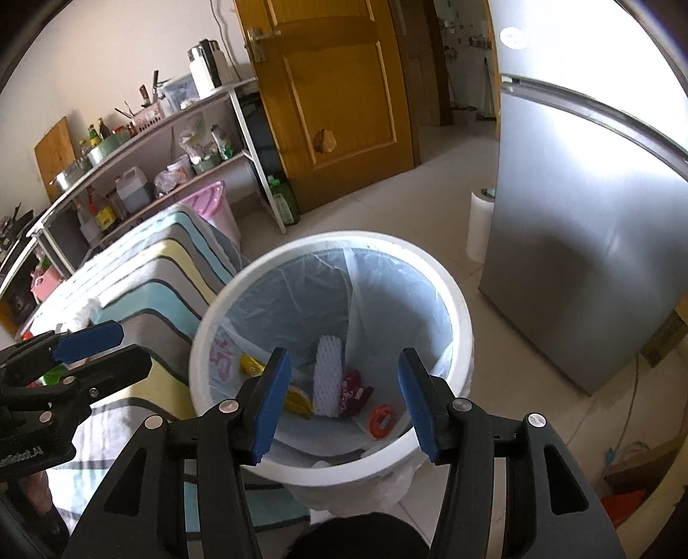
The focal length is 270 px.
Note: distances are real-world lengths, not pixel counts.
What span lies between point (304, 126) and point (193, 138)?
0.511m

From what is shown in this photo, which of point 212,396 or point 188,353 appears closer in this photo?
point 212,396

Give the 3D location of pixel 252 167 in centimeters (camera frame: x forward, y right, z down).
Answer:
(127.4, -48.9, -65.9)

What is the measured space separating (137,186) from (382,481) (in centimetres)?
141.7

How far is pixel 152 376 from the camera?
0.170m

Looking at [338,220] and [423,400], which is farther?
[338,220]

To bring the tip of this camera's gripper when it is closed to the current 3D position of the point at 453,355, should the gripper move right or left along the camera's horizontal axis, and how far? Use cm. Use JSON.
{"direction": "right", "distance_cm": 7.6}

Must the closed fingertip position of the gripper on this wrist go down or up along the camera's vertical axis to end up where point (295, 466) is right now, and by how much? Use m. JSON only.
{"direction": "down", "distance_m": 0.076}

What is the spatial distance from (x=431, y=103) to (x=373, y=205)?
1776 mm

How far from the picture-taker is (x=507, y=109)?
1.107 feet

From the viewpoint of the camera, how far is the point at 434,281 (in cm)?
21.8

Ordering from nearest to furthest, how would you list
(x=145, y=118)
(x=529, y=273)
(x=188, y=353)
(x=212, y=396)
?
(x=212, y=396), (x=188, y=353), (x=529, y=273), (x=145, y=118)

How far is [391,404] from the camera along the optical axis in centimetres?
30.5

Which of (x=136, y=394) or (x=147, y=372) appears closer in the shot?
(x=147, y=372)

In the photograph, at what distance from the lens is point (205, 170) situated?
1.062 metres

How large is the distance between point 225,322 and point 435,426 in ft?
0.777

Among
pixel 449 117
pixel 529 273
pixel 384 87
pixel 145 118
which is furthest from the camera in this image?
pixel 449 117

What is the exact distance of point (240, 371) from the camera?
10.08 inches

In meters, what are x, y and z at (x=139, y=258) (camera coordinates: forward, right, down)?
(0.299, -0.293, -0.045)

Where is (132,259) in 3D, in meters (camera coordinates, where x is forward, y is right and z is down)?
(0.305, -0.316, -0.045)

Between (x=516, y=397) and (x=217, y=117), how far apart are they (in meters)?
1.649

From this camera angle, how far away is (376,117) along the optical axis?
45.34 inches

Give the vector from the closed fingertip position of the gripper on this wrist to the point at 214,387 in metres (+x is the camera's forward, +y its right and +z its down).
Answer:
(0.073, -0.114, 0.050)

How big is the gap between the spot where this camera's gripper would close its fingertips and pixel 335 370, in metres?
0.231

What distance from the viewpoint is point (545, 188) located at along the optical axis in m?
0.360

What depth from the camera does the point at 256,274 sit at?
0.277 metres

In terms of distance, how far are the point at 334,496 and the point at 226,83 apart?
3.628 feet
